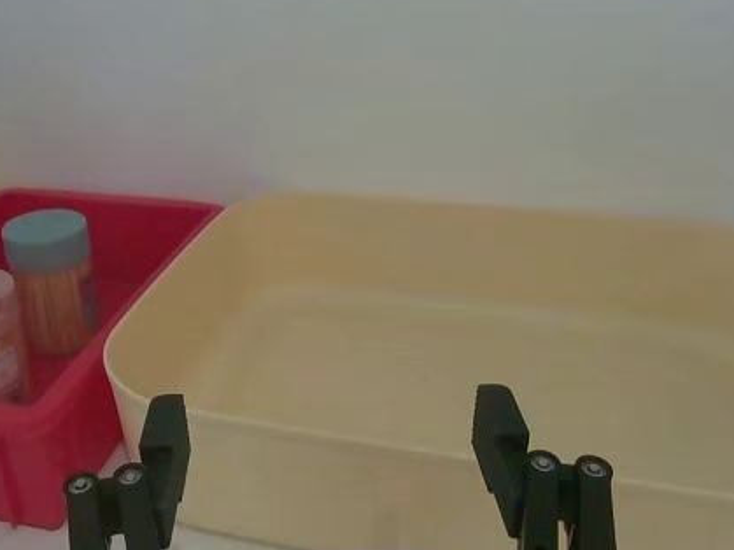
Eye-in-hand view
The camera is separated from pixel (442,300) by 457 millimeters.
Looking through the camera, pixel (333,105) is about 437 millimeters away.
The Euclidean distance from pixel (333,105) to pixel (433,258) measures 117 millimeters.
Seen from the camera, pixel (433,258) lies at a depth of 452 millimeters.
The image puts pixel (629,445) at a depth of 350 millimeters.
